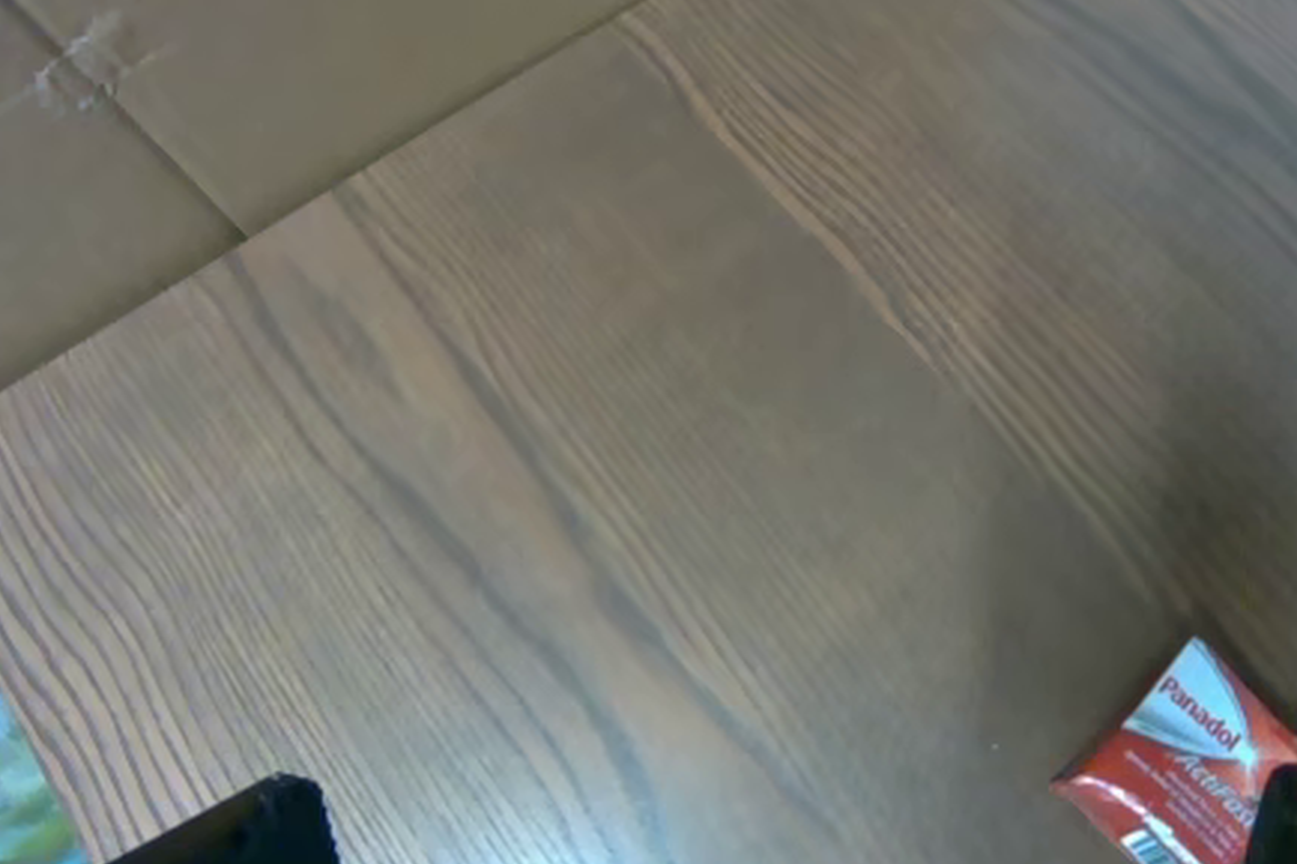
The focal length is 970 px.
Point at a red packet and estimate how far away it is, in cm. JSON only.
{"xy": [1169, 781], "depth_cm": 39.5}
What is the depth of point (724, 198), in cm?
53.5
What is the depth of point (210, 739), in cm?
44.2
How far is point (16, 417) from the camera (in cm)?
49.9
